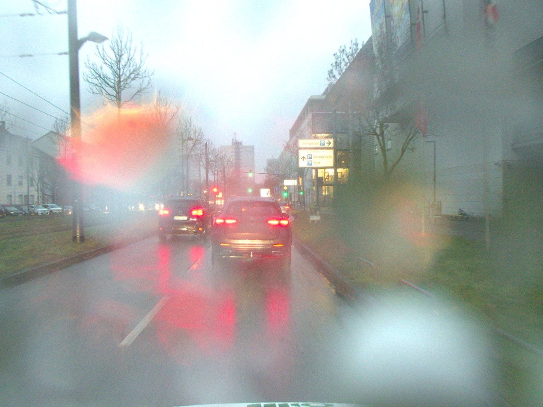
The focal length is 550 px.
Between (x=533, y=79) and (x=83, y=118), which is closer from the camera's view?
(x=83, y=118)

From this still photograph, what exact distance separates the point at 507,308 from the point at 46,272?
875 cm

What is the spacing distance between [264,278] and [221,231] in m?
1.33

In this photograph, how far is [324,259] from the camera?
38.8 ft

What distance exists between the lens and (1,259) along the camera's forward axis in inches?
480

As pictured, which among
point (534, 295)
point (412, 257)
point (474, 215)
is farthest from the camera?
point (474, 215)

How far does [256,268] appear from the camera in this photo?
11.8 m

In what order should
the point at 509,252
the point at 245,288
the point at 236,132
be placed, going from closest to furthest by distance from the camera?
the point at 245,288 → the point at 509,252 → the point at 236,132

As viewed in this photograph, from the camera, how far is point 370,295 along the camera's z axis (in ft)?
27.1

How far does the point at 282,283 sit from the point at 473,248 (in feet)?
21.7

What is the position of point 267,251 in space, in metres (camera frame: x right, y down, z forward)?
(-0.08, 0.98, 11.75)

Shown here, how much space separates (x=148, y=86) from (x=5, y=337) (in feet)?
62.8

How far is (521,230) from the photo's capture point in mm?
22882

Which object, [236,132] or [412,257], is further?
[236,132]

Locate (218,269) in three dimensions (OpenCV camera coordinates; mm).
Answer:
(-1137, 1343, 11642)

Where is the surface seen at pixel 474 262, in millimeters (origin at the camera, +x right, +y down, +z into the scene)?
(4231, 1177, 11515)

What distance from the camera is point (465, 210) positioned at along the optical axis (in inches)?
1502

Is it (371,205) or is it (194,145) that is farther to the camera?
(194,145)

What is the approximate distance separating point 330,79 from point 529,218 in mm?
16992

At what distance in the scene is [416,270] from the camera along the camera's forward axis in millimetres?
10059

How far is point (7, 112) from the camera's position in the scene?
36608 millimetres

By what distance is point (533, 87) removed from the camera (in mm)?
32182

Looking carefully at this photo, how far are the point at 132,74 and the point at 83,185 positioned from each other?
859cm
